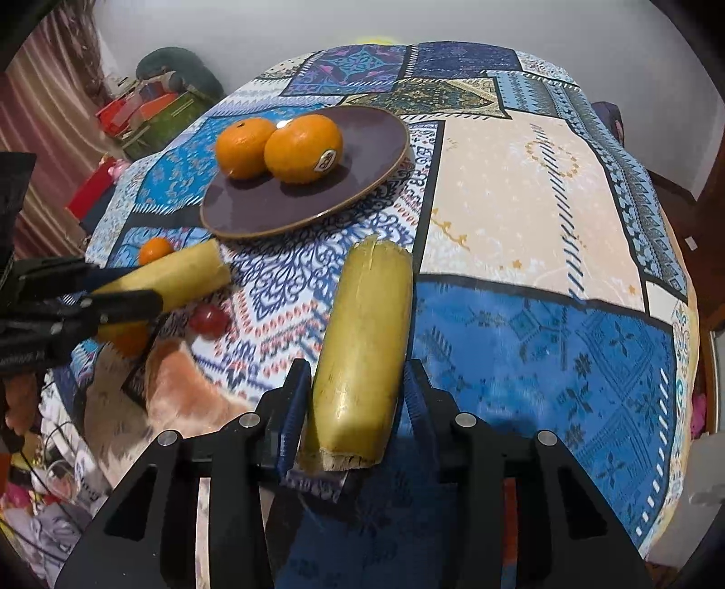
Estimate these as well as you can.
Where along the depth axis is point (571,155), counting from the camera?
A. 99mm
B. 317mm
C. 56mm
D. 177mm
D.
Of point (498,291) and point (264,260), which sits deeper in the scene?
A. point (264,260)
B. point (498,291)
A.
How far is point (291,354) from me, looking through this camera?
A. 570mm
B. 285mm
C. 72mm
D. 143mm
D.
